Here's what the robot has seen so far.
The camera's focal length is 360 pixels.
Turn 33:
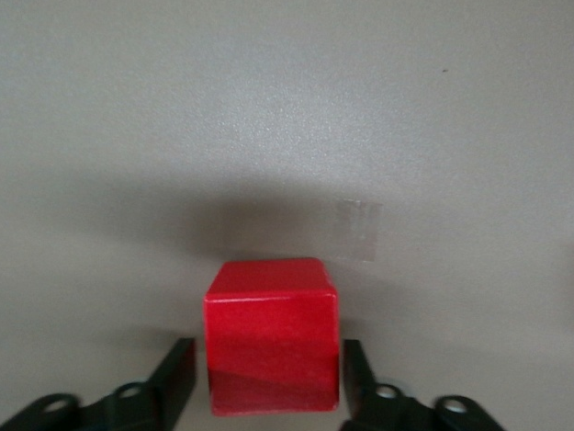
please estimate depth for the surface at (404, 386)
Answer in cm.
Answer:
18.4
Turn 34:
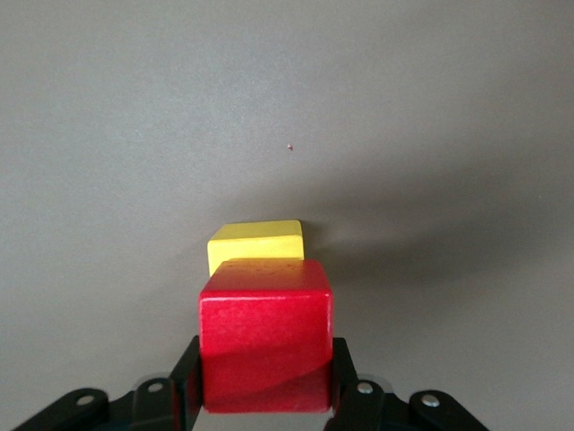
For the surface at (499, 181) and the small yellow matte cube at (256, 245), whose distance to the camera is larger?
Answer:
surface at (499, 181)
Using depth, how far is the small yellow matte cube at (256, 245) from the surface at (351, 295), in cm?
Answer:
8.7
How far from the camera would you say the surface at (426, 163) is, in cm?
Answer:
22.6
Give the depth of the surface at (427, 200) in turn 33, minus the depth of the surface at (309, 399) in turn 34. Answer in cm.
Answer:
3.7
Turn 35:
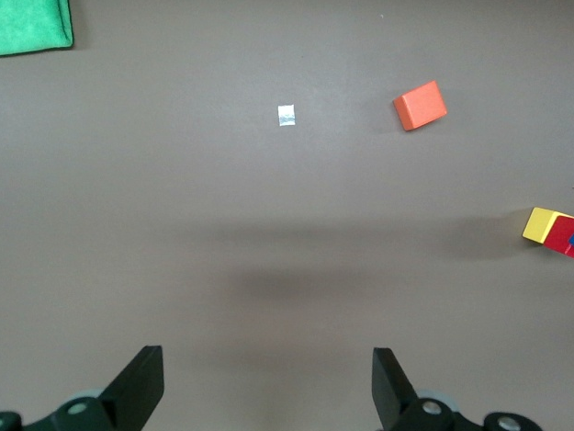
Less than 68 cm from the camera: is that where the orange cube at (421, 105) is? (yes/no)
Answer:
yes
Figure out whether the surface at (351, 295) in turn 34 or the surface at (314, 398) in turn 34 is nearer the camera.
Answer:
surface at (314, 398) in turn 34
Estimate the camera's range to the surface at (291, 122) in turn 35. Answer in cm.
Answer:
54.5
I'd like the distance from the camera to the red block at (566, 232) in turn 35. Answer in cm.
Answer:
47.8
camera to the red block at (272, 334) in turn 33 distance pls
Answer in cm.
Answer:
13.2
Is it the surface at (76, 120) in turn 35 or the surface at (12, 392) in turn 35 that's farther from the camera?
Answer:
surface at (12, 392) in turn 35
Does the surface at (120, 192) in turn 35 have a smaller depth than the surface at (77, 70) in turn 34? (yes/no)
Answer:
no
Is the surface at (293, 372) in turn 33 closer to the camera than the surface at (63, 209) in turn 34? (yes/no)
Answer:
yes
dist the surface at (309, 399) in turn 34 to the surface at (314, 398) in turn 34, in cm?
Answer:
0.2
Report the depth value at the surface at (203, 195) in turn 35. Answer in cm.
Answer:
57.0
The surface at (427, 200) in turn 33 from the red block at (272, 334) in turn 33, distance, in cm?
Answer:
10.1
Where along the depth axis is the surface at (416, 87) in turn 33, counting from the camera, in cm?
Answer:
16.8
